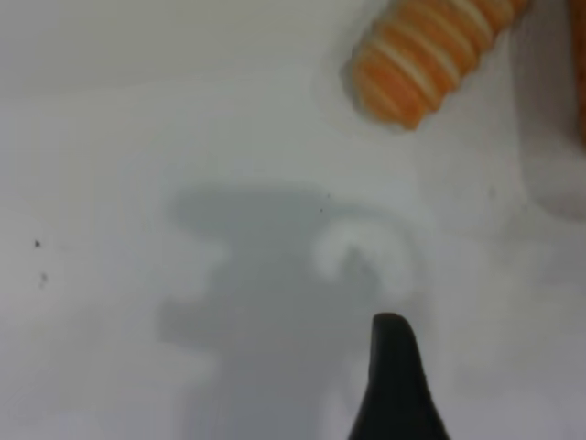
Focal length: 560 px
Depth of the bread seen at [430, 55] from the viewer? Roughly is fine. Write 'skip' for anything that's not in the picture. Answer: Around 31 centimetres.
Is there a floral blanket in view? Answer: No.
